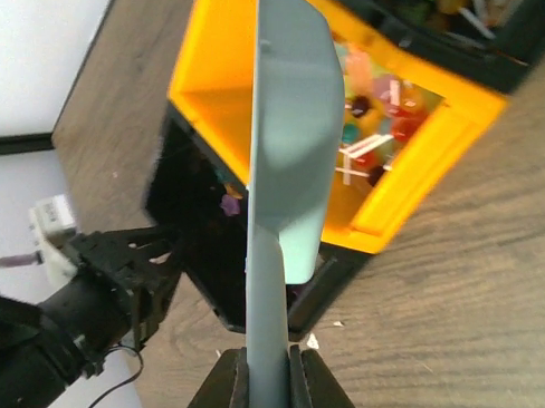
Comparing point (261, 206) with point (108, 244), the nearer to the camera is point (261, 206).
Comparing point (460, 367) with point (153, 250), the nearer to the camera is point (460, 367).
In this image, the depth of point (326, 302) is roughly 31.2 centimetres.
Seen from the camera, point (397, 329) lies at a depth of 32.0 centimetres.
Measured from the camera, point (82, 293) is 29.7 centimetres away.
